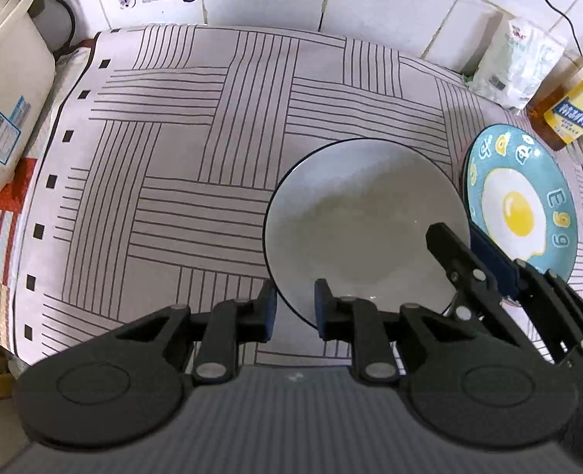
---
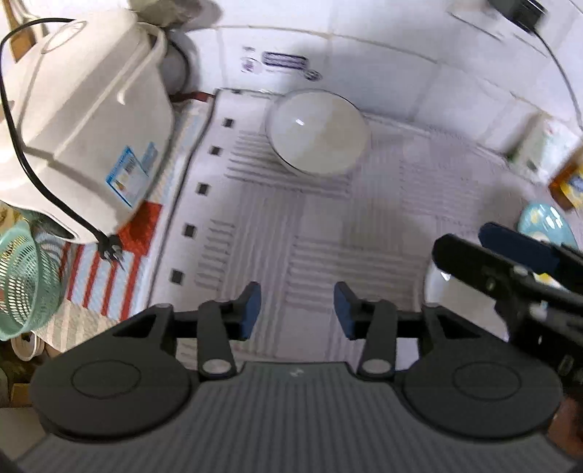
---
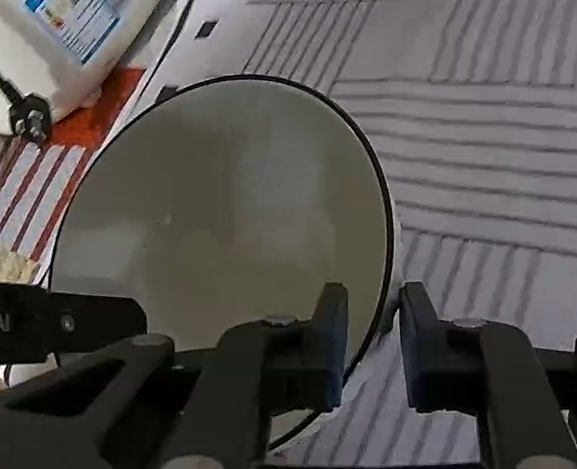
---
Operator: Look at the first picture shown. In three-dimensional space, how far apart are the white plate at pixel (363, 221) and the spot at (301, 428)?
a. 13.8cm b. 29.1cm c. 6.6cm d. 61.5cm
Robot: a
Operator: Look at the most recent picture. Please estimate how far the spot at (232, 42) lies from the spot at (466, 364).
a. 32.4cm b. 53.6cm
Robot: a
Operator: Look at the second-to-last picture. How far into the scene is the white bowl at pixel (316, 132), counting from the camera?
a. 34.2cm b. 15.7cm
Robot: a
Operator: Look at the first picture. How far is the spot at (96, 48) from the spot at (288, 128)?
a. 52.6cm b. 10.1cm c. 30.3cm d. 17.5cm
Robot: c
